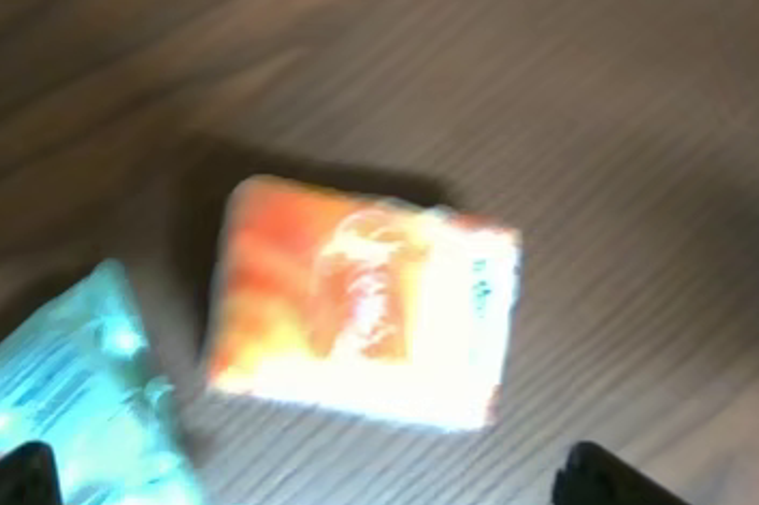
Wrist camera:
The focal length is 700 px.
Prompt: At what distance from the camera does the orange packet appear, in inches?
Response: 6.7

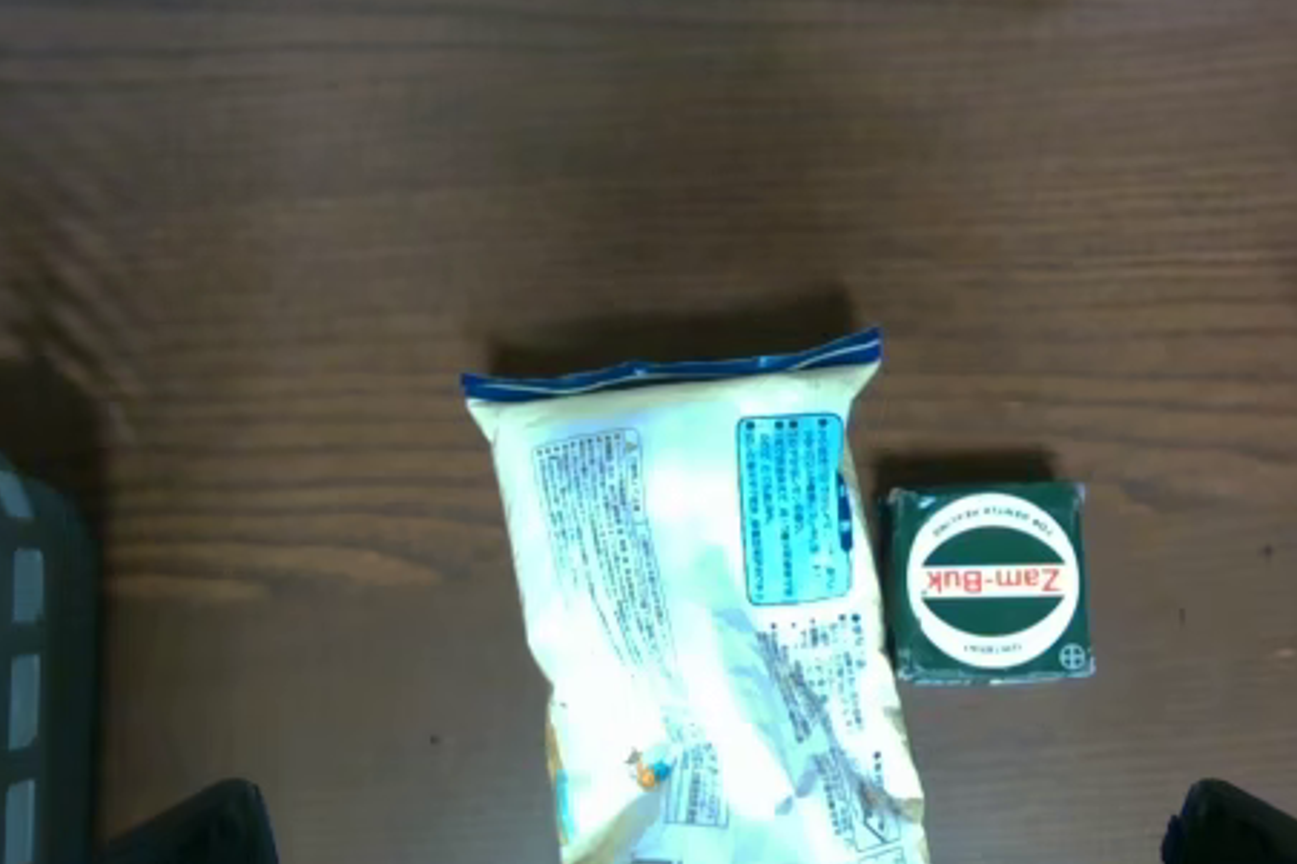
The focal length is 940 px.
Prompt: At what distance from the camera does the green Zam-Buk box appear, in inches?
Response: 11.7

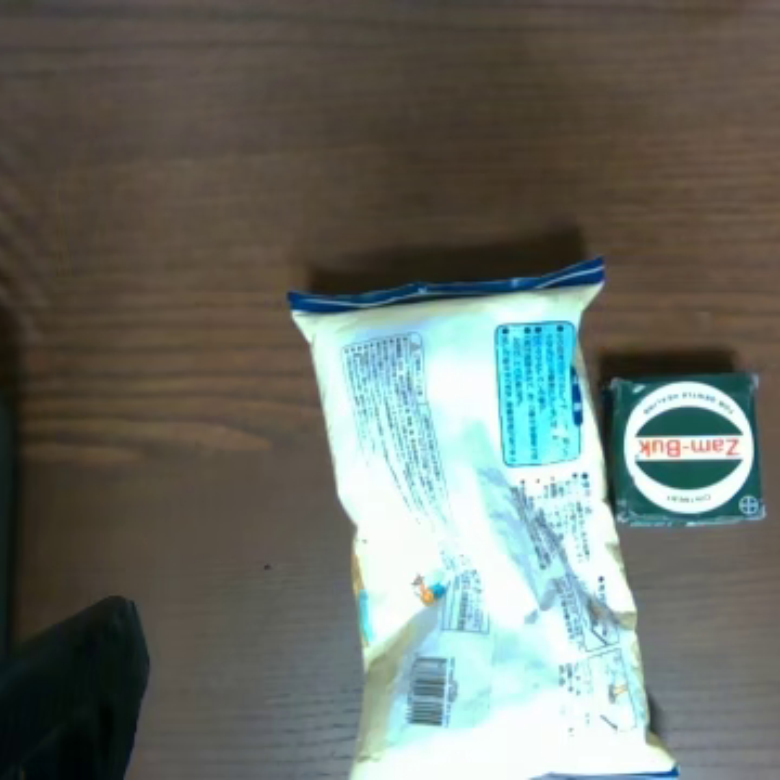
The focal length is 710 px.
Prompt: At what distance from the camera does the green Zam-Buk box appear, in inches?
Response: 11.7

